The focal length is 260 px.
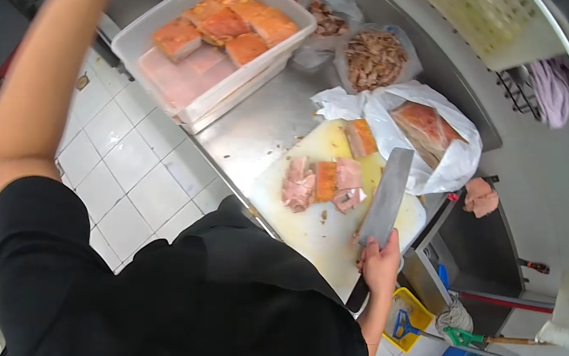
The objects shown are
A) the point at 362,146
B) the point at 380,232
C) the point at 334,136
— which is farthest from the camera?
the point at 334,136

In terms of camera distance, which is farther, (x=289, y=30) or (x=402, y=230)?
(x=402, y=230)

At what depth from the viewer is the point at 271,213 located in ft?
1.923

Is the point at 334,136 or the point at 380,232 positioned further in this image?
the point at 334,136

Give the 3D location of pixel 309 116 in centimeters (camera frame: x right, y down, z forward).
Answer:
(7.1, -16.8, 69.7)

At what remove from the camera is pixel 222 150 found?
0.624 metres

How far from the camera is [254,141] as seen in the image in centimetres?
64.0

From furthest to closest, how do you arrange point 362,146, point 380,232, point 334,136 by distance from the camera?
point 334,136 > point 362,146 > point 380,232

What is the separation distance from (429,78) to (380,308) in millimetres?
678

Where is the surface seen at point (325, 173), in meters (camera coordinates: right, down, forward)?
(0.092, -0.010, 0.569)

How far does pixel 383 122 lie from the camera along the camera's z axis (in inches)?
25.36

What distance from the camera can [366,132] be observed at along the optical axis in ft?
1.890

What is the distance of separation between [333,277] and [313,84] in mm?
521

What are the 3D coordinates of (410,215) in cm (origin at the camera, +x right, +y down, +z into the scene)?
(34.2, 9.5, 63.3)

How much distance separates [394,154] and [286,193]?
0.253 metres

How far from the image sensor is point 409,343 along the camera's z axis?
1.170 metres

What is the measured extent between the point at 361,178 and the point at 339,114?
16.7 cm

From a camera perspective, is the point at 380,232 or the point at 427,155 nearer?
the point at 380,232

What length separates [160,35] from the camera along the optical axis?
0.463 meters

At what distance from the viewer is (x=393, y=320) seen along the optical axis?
1.296 metres

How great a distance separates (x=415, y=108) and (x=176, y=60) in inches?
23.90

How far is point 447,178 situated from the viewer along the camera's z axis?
0.583m

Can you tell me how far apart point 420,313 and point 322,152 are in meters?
1.316
